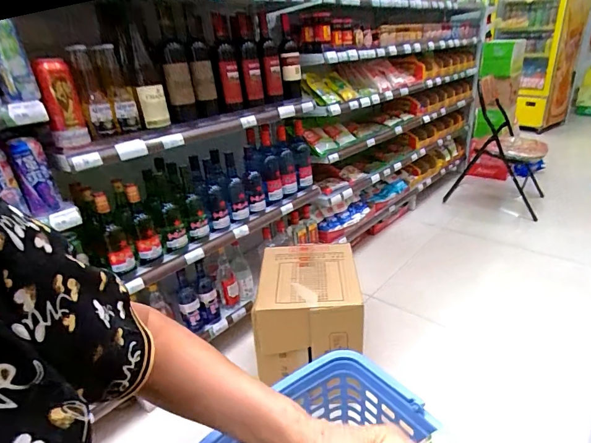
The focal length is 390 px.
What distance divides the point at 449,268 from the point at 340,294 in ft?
3.349

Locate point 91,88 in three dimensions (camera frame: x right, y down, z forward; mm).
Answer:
(-469, -308, 931)

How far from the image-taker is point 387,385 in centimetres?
54.6

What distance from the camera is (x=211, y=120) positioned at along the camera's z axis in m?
1.156

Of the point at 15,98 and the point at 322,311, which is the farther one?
the point at 322,311

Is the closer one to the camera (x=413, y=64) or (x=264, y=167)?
(x=264, y=167)

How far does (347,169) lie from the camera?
2.060 meters

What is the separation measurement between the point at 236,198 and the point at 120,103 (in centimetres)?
52.7

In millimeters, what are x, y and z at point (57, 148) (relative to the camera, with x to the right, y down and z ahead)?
(-525, -161, 901)

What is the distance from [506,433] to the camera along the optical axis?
5.068 ft

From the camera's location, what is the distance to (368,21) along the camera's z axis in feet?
6.155

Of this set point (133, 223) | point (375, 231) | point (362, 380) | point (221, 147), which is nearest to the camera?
point (362, 380)

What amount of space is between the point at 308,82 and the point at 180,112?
0.760m

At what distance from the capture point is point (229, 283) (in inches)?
58.56

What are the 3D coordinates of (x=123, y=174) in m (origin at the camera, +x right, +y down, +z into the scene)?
(-0.477, -0.132, 1.118)

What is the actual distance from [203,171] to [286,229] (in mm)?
479

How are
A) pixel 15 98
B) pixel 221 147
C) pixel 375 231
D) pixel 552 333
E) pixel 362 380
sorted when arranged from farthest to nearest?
1. pixel 375 231
2. pixel 552 333
3. pixel 221 147
4. pixel 15 98
5. pixel 362 380

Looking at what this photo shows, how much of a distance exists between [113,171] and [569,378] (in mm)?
1870

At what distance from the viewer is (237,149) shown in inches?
52.56

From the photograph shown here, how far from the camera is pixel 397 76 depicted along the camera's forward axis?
236.3cm

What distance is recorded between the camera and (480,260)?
2091 millimetres

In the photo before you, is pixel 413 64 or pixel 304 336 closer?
pixel 304 336

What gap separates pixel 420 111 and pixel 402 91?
0.358m
